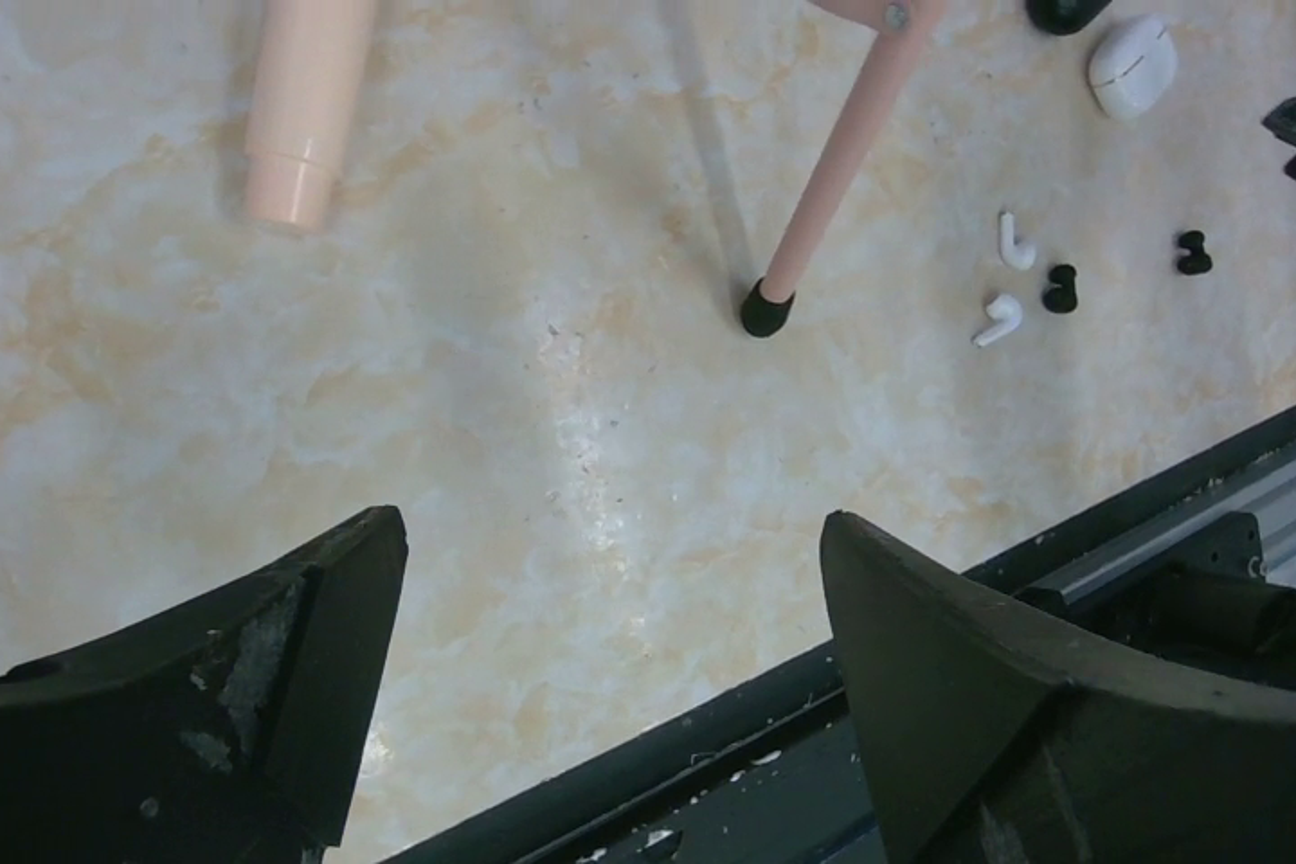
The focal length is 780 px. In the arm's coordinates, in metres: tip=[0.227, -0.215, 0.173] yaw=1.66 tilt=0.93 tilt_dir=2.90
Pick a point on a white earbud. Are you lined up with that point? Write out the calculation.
White earbud: pixel (1005, 310)
Spot straight below the gripper: (434, 478)
Error right in the picture ≈ 0.293 m
Error up in the picture ≈ 0.082 m
Picture right, in the arm's axes = (cos(yaw), sin(yaw)) = (cos(1.66), sin(1.66)) = (-0.089, 0.996)
Picture up, in the arm's axes = (-sin(yaw), cos(yaw)) = (-0.996, -0.089)
Move = error right * picture right + error up * picture up = 0.293 * (-0.089, 0.996) + 0.082 * (-0.996, -0.089) = (-0.108, 0.285) m
Target = tip + move = (0.227, -0.215) + (-0.108, 0.285) = (0.119, 0.070) m
Distance to move = sqrt((-0.108)^2 + 0.285^2) = 0.305 m
Lined up (within 0.02 m)? 0.305 >= 0.02, so no
